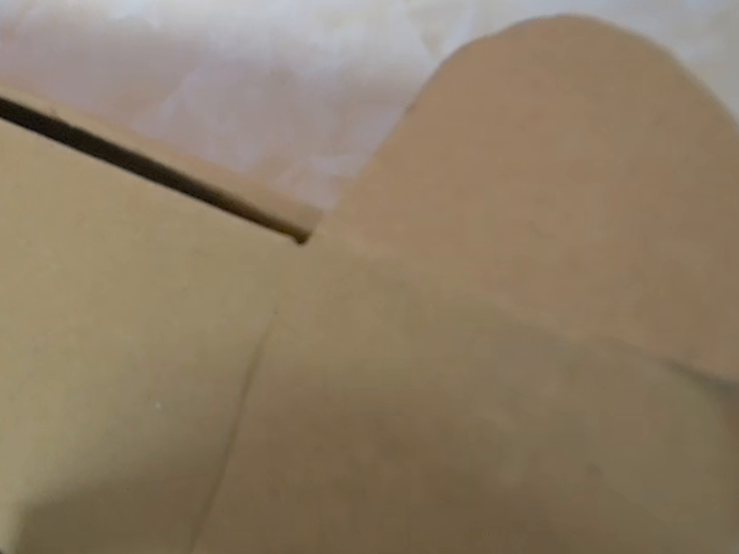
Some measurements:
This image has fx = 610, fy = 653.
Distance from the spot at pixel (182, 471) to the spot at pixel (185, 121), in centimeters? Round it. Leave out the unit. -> 10
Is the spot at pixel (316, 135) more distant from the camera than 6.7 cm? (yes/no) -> Yes
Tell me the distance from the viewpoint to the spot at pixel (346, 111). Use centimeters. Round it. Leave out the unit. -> 15
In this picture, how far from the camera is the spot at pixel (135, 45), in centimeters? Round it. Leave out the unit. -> 16
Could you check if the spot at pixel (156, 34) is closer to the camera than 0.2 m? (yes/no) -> Yes
